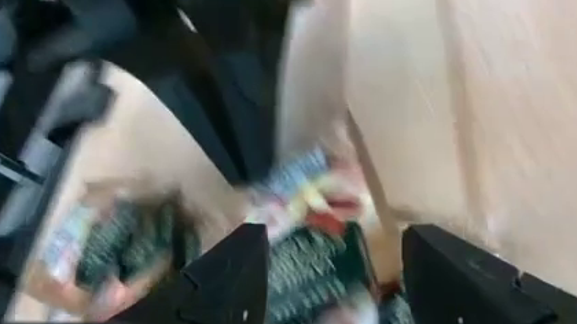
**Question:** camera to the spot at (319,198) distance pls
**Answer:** 155mm

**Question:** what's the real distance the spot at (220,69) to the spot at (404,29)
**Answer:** 84mm

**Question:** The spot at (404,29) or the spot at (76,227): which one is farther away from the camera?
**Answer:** the spot at (76,227)

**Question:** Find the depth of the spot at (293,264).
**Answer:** 145mm

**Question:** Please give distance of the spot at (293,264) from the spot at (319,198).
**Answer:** 25mm

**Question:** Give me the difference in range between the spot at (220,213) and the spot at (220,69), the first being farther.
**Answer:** 34mm

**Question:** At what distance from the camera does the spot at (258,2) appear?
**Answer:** 147mm

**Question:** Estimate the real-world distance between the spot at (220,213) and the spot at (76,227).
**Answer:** 86mm

